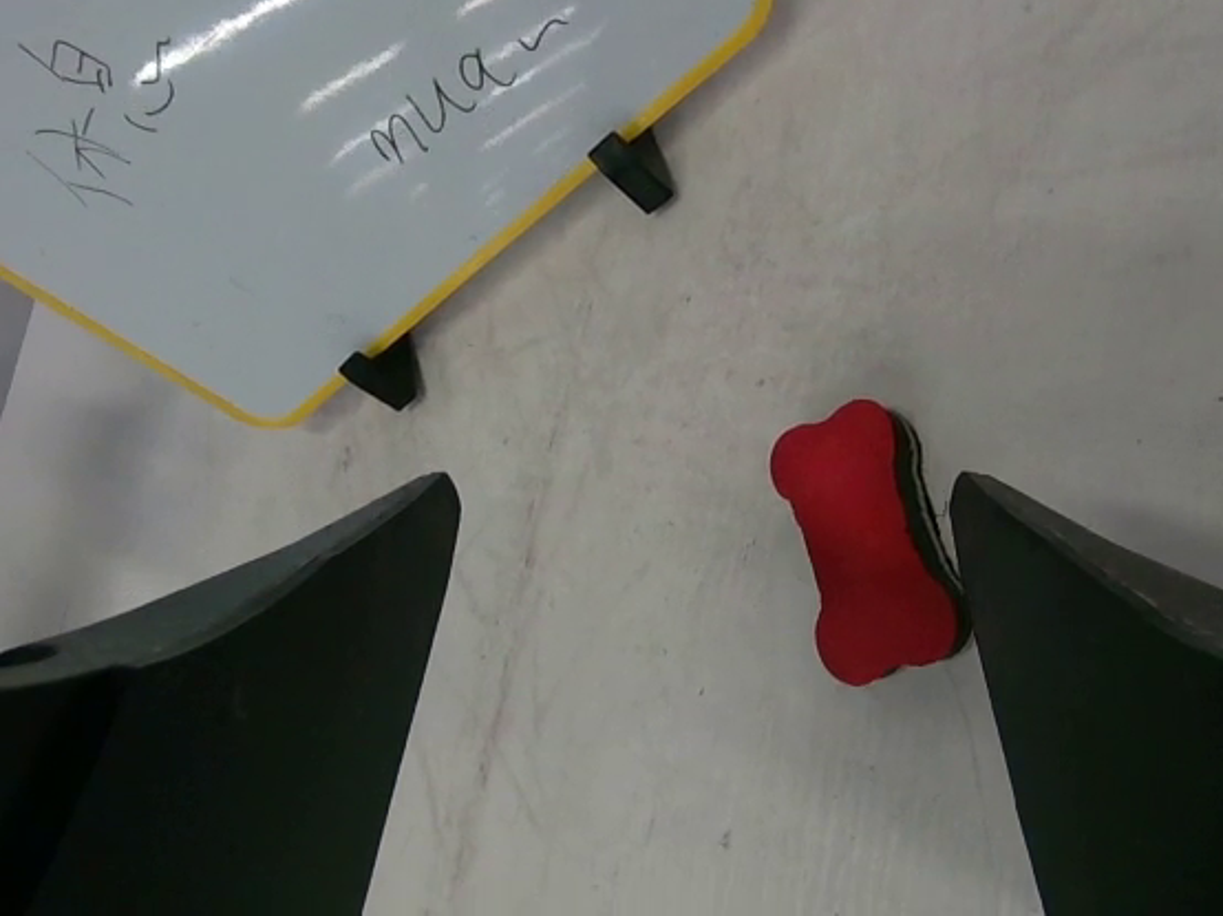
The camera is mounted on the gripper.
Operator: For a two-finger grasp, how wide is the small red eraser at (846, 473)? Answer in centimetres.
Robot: The width of the small red eraser at (846, 473) is 3.4 centimetres.
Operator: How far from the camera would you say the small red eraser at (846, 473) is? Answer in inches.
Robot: The small red eraser at (846, 473) is at a depth of 9.0 inches.
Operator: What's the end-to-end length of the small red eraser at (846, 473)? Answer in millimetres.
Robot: Along its longest axis, the small red eraser at (846, 473) measures 67 millimetres.
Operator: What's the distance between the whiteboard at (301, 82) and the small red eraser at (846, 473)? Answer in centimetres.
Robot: The real-world distance between the whiteboard at (301, 82) and the small red eraser at (846, 473) is approximately 22.2 centimetres.
